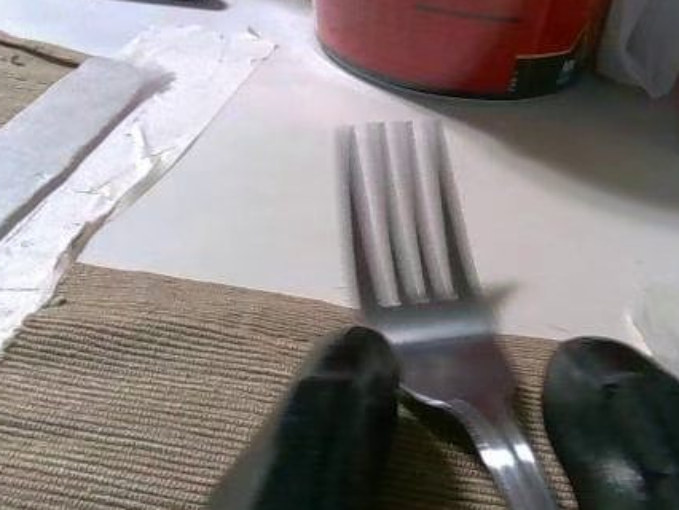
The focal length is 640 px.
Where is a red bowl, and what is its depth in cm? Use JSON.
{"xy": [456, 13], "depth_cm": 19.3}
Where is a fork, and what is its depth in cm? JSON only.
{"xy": [412, 270], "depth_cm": 13.8}
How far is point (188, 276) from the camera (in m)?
0.13
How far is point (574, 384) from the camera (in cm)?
9.8
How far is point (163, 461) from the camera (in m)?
0.10
